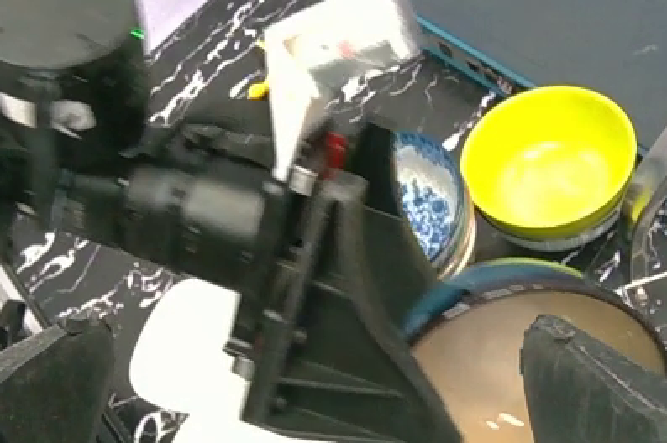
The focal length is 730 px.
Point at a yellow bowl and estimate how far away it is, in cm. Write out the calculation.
Pixel: (550, 163)
Endpoints: (517, 244), (574, 86)
Span in the image = √((574 - 517)² + (244 - 86)²) = 168 px
Actual span ≈ 11.7 cm
Distance = focal length × actual span / span in the image = 730 × 11.7 / 168 = 50.8 cm
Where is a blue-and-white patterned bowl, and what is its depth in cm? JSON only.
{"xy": [427, 193], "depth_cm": 50.7}
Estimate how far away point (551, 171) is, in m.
0.515
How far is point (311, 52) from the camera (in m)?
0.249
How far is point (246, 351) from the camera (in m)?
0.280
